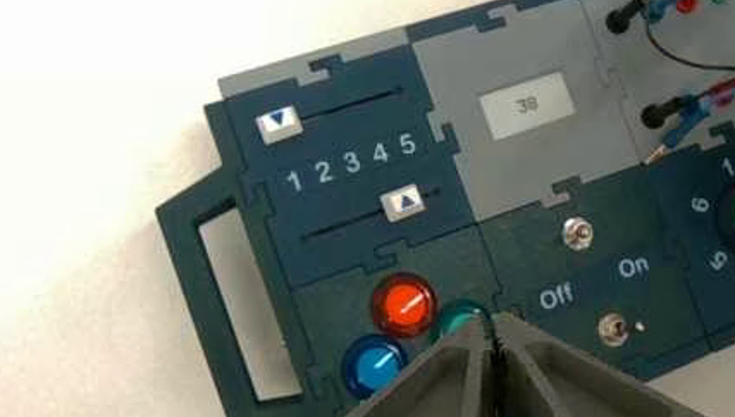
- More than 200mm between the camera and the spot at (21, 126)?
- Yep.
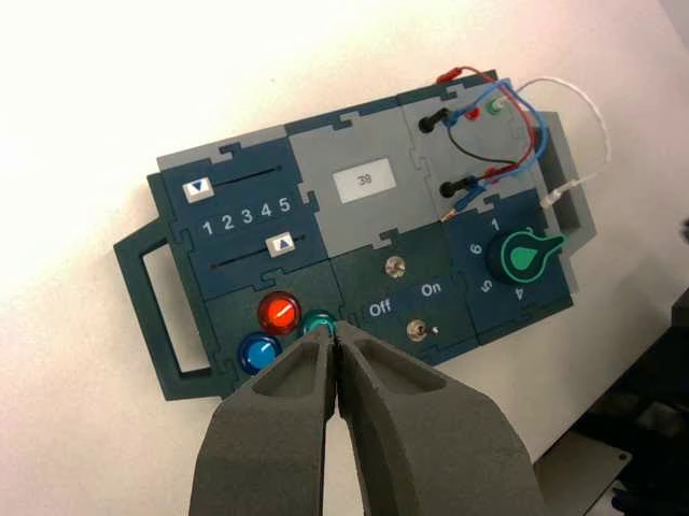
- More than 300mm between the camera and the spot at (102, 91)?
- Yep.
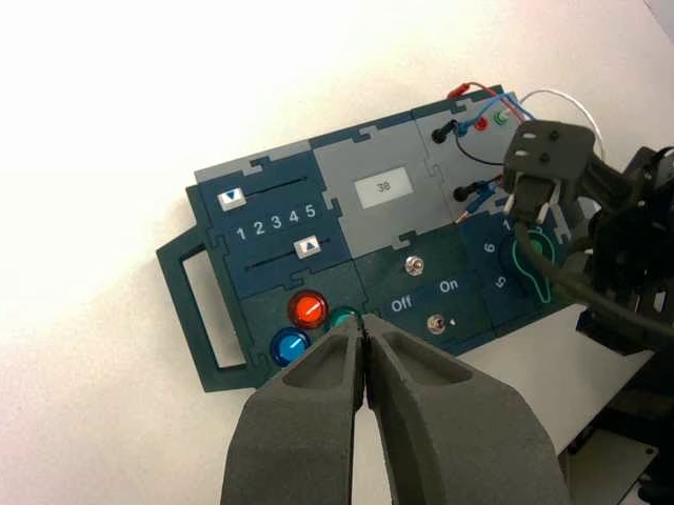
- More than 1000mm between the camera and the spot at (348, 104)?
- Nope.
